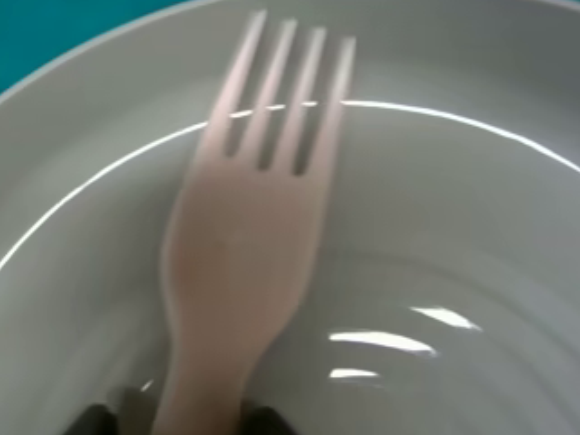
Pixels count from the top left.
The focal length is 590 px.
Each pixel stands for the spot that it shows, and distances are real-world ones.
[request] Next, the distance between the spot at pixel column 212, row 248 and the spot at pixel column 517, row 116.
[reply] Roughly 5.9 centimeters
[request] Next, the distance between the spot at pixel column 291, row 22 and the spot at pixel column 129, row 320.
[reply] Roughly 6.1 centimeters
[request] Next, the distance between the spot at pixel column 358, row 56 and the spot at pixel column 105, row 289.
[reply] Roughly 6.3 centimeters
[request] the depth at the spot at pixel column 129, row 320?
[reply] Roughly 10.5 centimeters
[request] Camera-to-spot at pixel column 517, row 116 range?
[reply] Roughly 11.4 centimeters
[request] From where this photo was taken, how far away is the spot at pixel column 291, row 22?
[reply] Roughly 10.7 centimeters
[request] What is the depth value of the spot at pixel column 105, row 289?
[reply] Roughly 10.6 centimeters
